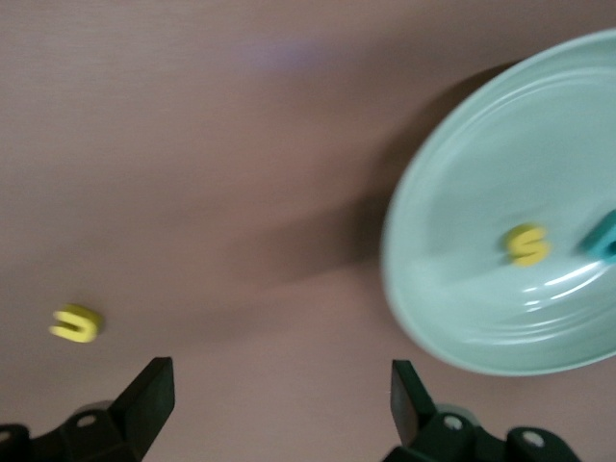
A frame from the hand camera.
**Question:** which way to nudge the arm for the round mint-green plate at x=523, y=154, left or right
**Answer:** right

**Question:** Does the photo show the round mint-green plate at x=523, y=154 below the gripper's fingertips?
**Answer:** no

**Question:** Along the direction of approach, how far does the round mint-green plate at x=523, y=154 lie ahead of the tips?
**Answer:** 4.1 cm

